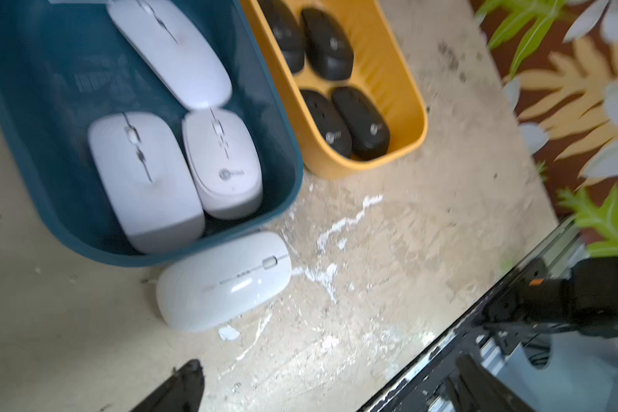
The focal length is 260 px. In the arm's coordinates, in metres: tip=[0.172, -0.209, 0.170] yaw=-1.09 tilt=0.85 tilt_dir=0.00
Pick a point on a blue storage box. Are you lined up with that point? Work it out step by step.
Blue storage box: pixel (26, 100)
Where the gripper would land if lowered straight down: (251, 330)
Error right in the image ≈ -0.165 m
Error up in the image ≈ 0.149 m
Image right, in the arm's axes = (cos(yaw), sin(yaw)) = (cos(-1.09), sin(-1.09)) = (0.462, -0.887)
Image up, in the arm's axes = (-sin(yaw), cos(yaw)) = (0.887, 0.462)
Move = error right * image right + error up * image up = -0.165 * (0.462, -0.887) + 0.149 * (0.887, 0.462) = (0.056, 0.215) m
New position = tip + move = (0.172, -0.209) + (0.056, 0.215) = (0.228, 0.006) m
Distance to move = sqrt(0.056^2 + 0.215^2) = 0.222 m
Lined up (within 0.02 m)? 0.222 >= 0.02, so no
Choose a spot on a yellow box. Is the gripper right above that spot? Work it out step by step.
Yellow box: pixel (387, 79)
Where the gripper would land if lowered straight down: (251, 330)
Error right in the image ≈ 0.144 m
Error up in the image ≈ 0.284 m
Image right, in the arm's axes = (cos(yaw), sin(yaw)) = (cos(-1.09), sin(-1.09)) = (0.462, -0.887)
Image up, in the arm's axes = (-sin(yaw), cos(yaw)) = (0.887, 0.462)
Move = error right * image right + error up * image up = 0.144 * (0.462, -0.887) + 0.284 * (0.887, 0.462) = (0.318, 0.003) m
New position = tip + move = (0.172, -0.209) + (0.318, 0.003) = (0.490, -0.206) m
Distance to move = sqrt(0.318^2 + 0.003^2) = 0.318 m
Lined up (within 0.02 m)? 0.318 >= 0.02, so no
